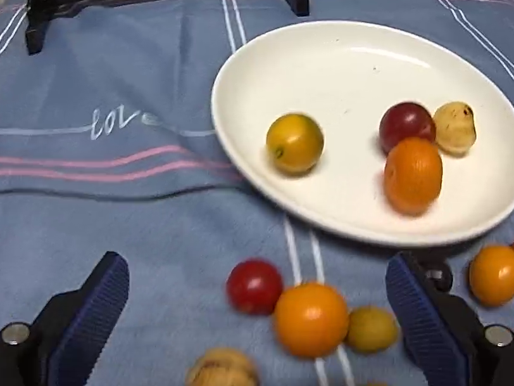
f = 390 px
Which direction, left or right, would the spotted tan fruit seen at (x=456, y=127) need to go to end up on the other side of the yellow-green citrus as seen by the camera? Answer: Left
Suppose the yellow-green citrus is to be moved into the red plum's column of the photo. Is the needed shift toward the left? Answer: No
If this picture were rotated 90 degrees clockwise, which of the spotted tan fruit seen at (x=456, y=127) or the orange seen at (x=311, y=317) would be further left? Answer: The orange
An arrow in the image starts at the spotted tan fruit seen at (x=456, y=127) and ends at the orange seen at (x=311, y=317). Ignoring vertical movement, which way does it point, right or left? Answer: Left
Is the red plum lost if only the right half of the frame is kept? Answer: No
